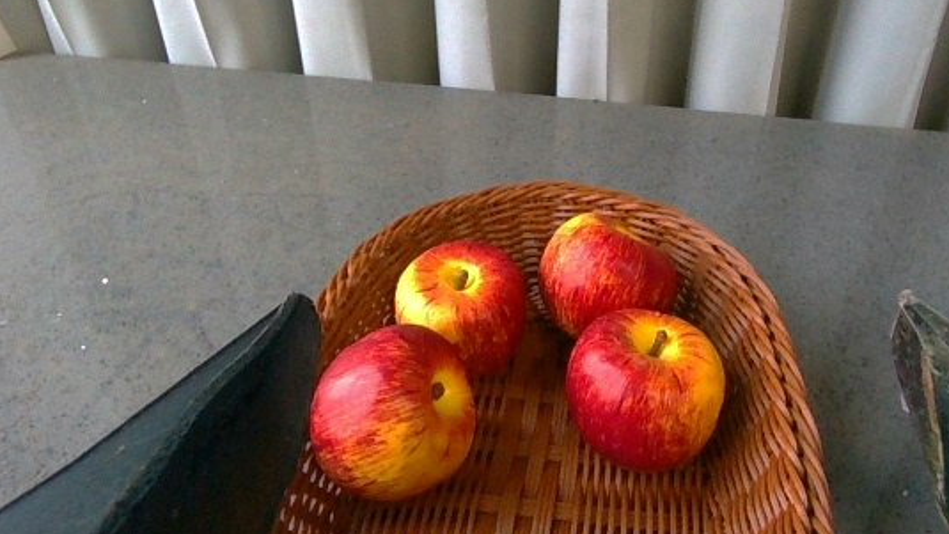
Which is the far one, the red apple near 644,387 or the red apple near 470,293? the red apple near 470,293
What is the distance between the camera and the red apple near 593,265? 0.364m
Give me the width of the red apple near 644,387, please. 0.069m
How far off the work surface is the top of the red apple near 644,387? 0.083m
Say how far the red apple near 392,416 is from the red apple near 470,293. 0.091m
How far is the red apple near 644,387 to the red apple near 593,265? 0.077m
